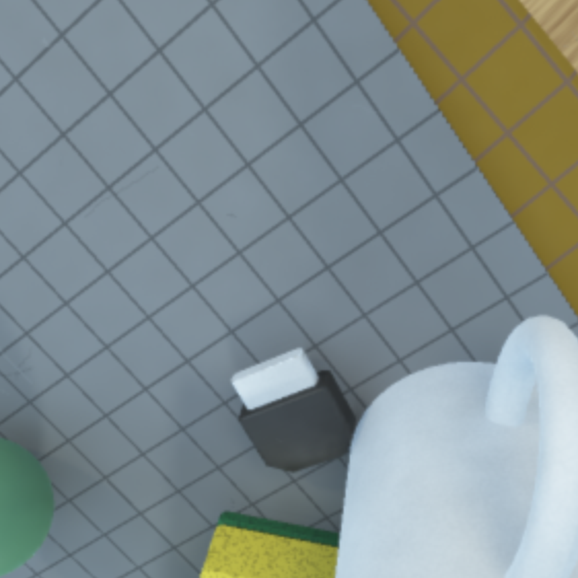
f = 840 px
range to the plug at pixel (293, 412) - 23 centimeters
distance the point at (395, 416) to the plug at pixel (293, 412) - 3 centimeters
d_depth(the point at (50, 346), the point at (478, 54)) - 4 centimeters
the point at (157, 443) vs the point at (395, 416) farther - the point at (157, 443)
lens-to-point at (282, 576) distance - 24 centimeters
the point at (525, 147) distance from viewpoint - 21 centimeters
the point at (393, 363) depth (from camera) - 23 centimeters
